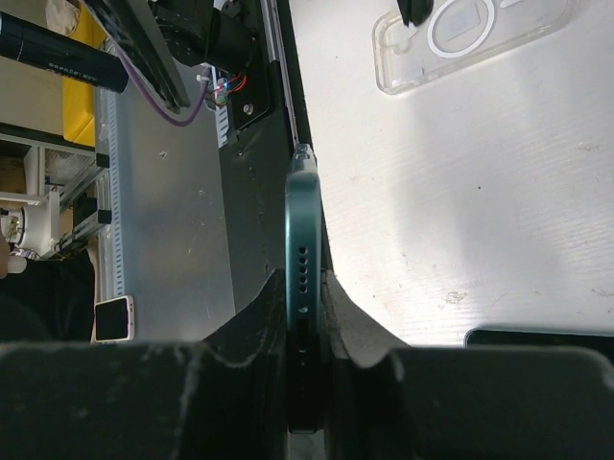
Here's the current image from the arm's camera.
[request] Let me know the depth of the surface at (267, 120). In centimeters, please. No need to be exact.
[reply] 46 centimeters
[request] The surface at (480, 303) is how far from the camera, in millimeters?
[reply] 284 millimeters
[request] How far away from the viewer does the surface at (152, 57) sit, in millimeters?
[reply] 121 millimeters
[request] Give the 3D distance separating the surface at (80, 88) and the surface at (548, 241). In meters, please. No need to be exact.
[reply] 2.54 meters
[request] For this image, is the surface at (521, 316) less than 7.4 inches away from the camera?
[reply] no
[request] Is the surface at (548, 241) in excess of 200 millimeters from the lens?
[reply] yes
